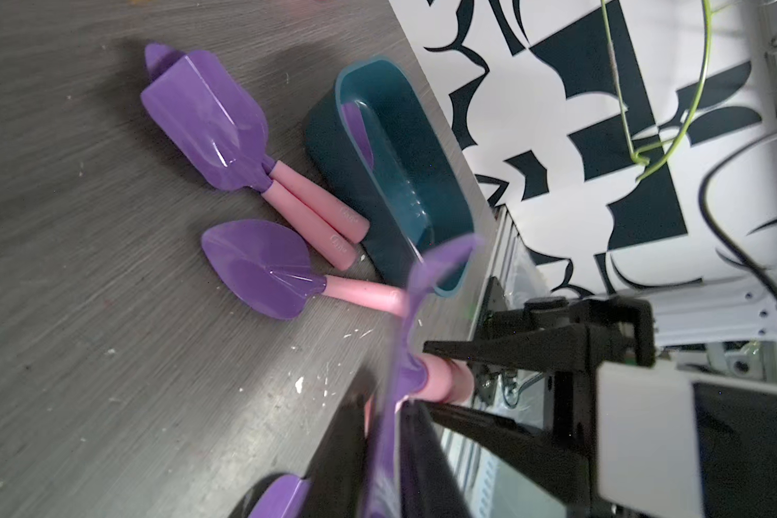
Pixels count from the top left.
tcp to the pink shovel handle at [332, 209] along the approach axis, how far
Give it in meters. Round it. I'd say 0.23 meters.
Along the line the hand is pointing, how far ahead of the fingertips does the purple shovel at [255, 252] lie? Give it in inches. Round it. About 7 inches.
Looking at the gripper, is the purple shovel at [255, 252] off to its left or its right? Left, as far as I can tell.
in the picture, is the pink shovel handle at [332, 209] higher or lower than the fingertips The pink shovel handle at [332, 209] is higher in the picture.
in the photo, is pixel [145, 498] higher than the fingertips No.
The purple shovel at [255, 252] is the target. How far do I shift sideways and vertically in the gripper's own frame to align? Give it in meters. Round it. The sideways and vertical offset from the gripper's axis to the purple shovel at [255, 252] is 0.09 meters to the left and 0.05 meters down.
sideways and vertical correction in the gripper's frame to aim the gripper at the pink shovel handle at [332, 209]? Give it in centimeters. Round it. It's 4 centimeters to the left and 4 centimeters down.
